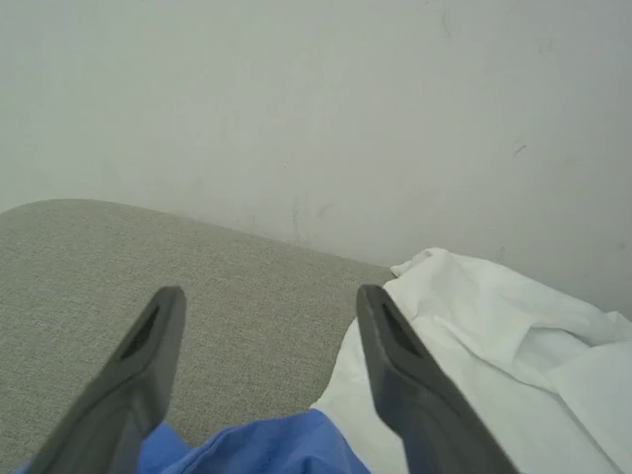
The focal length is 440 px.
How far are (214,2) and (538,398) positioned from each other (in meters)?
0.50

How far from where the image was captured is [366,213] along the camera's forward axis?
22.85 inches

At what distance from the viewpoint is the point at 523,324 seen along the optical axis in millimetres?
341

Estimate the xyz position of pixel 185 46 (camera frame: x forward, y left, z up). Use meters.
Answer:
(0.524, 0.160, 0.231)

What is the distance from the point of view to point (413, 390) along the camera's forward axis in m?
0.08

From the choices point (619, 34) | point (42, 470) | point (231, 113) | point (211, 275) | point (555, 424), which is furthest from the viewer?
point (231, 113)

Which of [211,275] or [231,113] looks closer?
[211,275]

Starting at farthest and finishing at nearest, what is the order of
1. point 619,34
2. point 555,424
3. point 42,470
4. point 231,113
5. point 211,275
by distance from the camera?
point 231,113 > point 619,34 > point 211,275 > point 555,424 > point 42,470

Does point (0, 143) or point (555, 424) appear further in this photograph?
point (0, 143)

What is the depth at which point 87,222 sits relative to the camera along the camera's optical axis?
1.413 feet

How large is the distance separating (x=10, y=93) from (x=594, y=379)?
748 millimetres

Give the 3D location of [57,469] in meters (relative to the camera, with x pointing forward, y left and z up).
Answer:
(0.058, 0.036, -0.032)

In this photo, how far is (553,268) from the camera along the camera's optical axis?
0.57 m

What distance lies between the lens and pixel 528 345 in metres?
0.34

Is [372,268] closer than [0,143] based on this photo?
Yes

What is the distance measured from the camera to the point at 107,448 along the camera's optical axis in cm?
6.4

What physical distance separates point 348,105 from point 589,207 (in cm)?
30.3

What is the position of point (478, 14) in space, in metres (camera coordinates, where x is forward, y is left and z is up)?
(0.457, -0.165, 0.227)

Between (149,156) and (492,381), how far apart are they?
50.4 centimetres

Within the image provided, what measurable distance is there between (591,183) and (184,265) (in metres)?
0.45

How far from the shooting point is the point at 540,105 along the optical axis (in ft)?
1.59

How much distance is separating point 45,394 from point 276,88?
1.345 ft

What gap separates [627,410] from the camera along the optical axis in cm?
27.3
